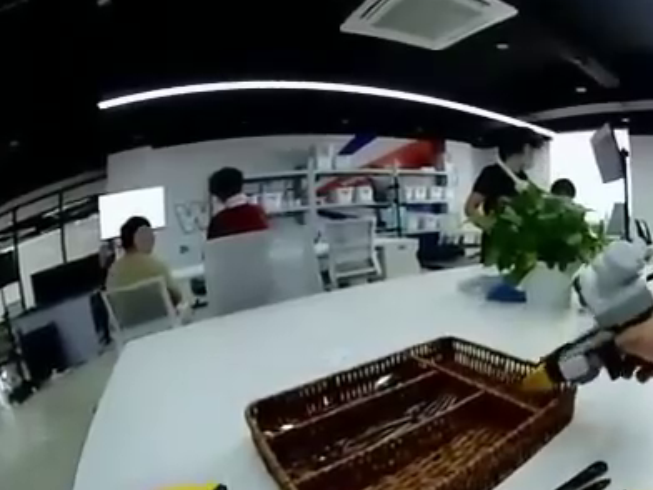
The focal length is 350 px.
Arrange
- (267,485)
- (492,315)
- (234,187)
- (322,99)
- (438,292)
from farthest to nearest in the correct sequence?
(322,99)
(234,187)
(438,292)
(492,315)
(267,485)

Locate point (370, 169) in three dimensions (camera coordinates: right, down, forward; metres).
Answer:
(0.695, -1.295, 5.888)

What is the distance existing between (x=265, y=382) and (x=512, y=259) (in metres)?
0.649

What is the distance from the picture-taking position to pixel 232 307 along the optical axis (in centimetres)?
126.7

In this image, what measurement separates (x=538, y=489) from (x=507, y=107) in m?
5.391

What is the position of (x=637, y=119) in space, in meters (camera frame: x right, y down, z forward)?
(3.869, -2.036, 3.162)

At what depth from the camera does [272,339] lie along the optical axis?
2.715ft

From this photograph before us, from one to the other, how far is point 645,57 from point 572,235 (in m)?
3.388

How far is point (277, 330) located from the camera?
2.927ft

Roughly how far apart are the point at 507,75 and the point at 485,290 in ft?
11.992

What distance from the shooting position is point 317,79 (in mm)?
3773

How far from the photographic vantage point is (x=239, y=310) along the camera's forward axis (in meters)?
1.243

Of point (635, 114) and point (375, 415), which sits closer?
point (375, 415)

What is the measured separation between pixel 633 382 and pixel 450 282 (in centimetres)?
85.8

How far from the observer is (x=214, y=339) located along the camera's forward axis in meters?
0.897

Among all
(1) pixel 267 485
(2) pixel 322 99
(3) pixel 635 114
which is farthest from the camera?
(2) pixel 322 99

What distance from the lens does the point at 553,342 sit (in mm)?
559

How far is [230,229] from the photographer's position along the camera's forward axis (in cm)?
225.7

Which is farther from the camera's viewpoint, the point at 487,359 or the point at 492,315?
the point at 492,315

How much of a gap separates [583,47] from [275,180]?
15.004 ft

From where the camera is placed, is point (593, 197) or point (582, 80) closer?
point (582, 80)

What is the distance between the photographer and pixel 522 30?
2.423 meters

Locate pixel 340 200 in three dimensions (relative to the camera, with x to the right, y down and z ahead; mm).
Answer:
(212, -725, 5799)
